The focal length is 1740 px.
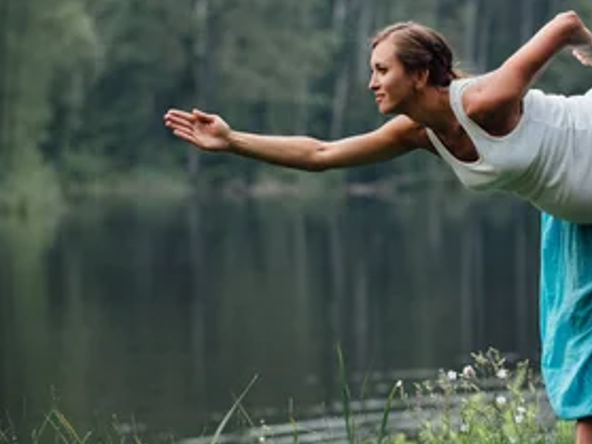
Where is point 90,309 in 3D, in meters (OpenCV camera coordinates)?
(-3.35, 1.41, 28.45)

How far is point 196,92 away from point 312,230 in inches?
970

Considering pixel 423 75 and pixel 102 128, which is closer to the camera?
pixel 423 75

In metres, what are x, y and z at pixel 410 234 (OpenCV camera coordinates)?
(3.07, 0.34, 46.42)

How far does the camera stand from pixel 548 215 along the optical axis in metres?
7.52

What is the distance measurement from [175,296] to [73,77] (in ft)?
120

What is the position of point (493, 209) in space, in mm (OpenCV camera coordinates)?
(7047, -453, 61823)

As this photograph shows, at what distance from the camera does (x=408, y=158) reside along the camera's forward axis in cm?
7359

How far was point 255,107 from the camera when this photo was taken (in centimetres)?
7373

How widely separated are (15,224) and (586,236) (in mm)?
43496

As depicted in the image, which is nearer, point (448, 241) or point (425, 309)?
point (425, 309)

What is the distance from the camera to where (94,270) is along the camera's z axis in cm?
3459

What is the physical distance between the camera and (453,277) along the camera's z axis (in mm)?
33747

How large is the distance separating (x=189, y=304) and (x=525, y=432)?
19.5 metres

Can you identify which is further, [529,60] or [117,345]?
[117,345]

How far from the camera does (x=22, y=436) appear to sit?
16371 mm

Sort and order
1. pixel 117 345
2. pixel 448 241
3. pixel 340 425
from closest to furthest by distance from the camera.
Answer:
1. pixel 340 425
2. pixel 117 345
3. pixel 448 241

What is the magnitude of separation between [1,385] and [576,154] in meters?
14.5

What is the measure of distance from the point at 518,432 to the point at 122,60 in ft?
200

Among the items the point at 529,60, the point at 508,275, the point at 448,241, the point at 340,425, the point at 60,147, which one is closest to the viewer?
the point at 529,60

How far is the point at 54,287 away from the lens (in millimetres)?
31526

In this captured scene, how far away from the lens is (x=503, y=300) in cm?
2942

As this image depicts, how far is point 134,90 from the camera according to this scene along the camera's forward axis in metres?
70.2
